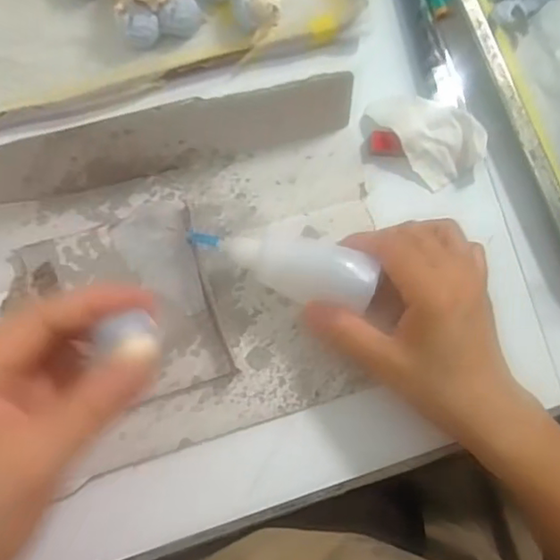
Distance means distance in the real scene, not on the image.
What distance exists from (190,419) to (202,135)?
15.9 cm

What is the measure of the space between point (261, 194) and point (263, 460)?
0.16 metres

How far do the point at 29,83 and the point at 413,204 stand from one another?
9.27 inches

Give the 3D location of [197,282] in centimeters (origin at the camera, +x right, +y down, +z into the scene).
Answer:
(-4.5, 0.2, 34.7)

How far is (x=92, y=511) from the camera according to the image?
330mm

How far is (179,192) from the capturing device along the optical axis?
1.172ft

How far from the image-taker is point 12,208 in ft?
1.15

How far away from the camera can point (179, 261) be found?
348mm

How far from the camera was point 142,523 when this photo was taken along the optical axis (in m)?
0.33

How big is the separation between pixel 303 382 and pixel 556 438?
0.469ft

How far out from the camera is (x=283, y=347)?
349 millimetres

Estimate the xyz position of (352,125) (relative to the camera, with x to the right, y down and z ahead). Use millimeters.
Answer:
(46, -95, 371)

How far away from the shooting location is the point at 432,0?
38.2 centimetres

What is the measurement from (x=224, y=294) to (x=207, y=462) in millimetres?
95

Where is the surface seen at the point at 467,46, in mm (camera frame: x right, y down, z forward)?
(120, -147, 377)

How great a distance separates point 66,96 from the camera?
1.174ft

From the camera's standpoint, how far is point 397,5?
0.39 metres
